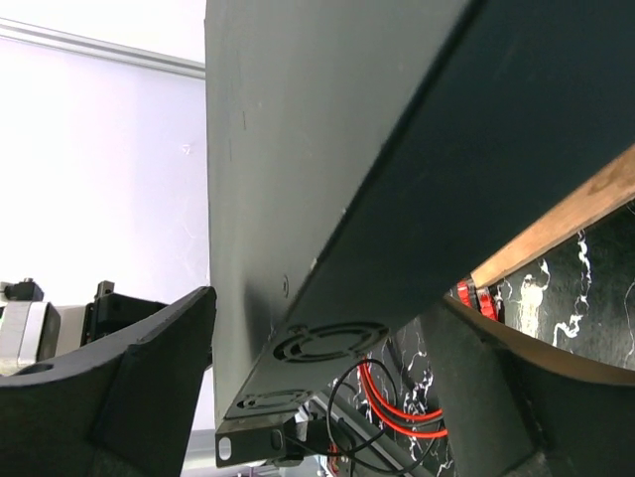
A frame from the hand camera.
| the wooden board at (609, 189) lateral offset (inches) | right 9.3 |
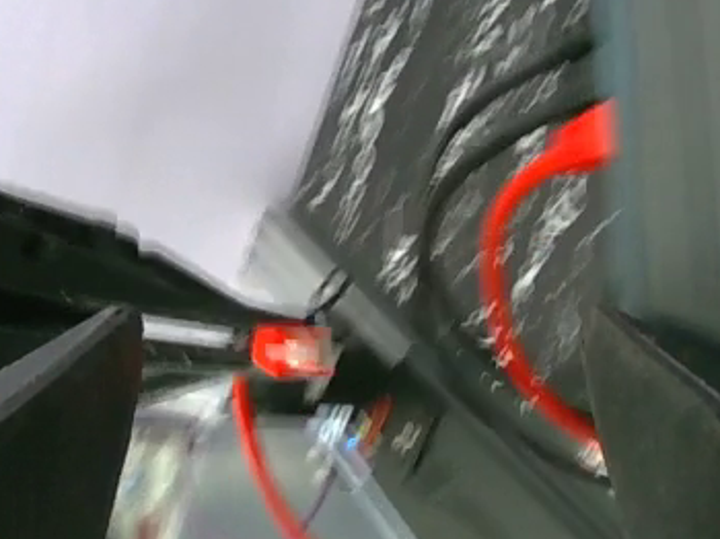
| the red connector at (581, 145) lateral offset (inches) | right 2.0 |
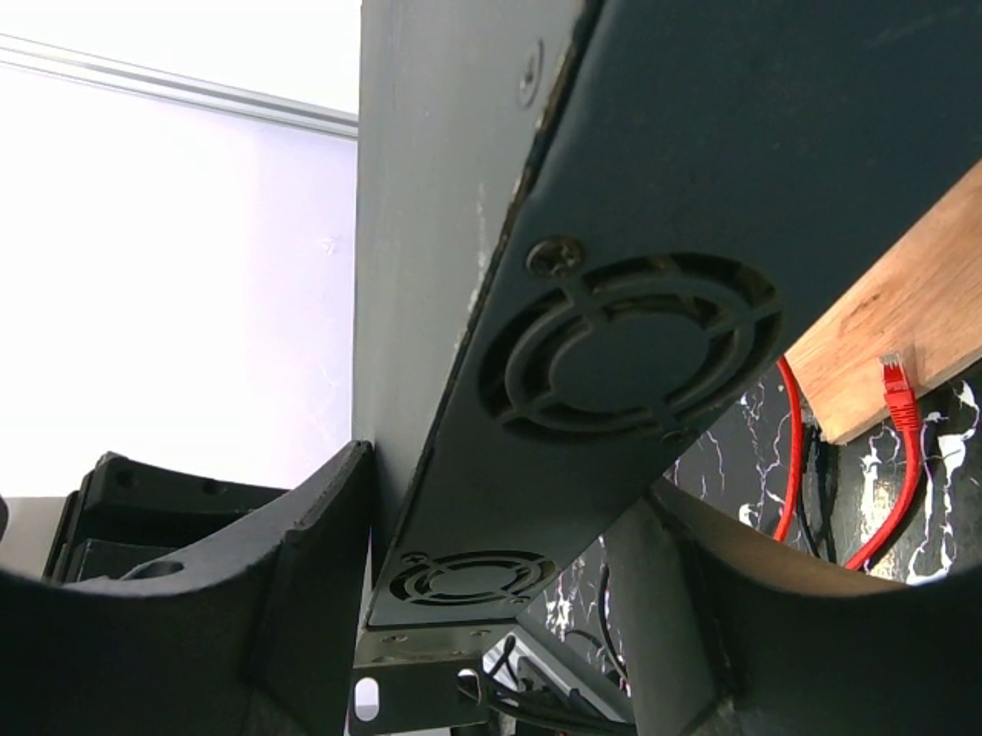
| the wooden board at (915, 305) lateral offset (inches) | right 9.1 |
